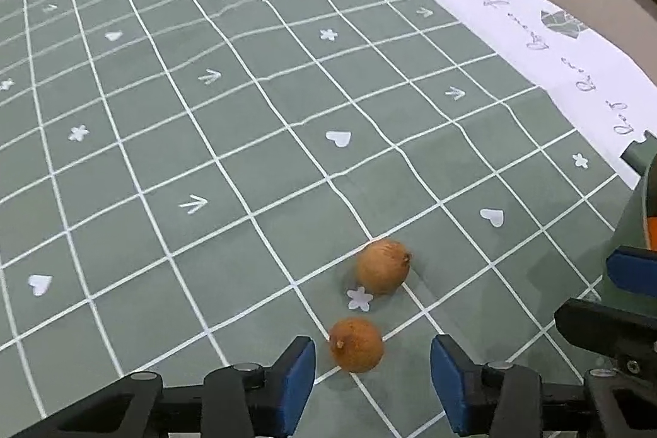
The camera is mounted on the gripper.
The distance between the camera and the small round orange-brown fruit seen at (354,338) comes out to 0.21 metres.
